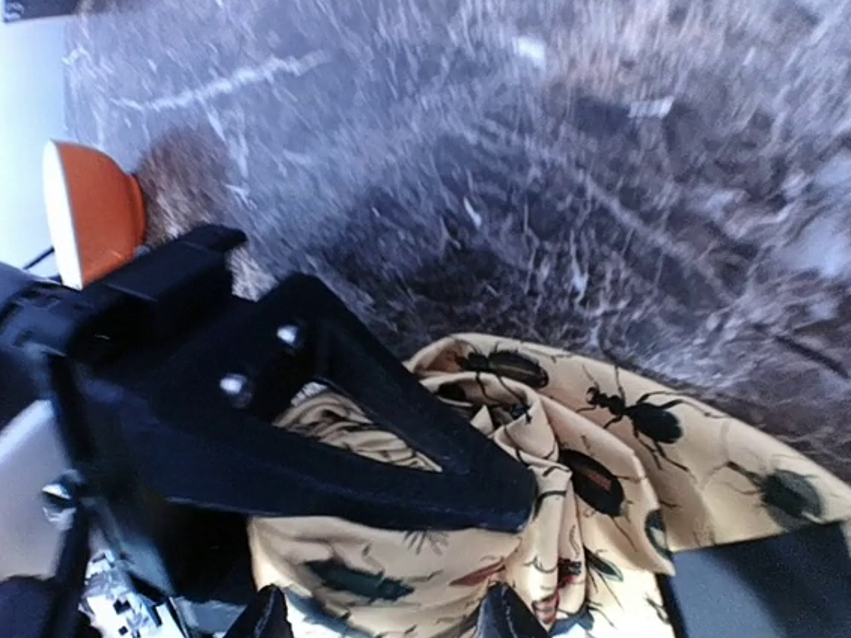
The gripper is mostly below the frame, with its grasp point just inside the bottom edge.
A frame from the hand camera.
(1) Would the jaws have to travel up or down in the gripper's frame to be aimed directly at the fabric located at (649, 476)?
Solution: up
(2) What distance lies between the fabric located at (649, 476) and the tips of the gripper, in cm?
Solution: 6.0 centimeters
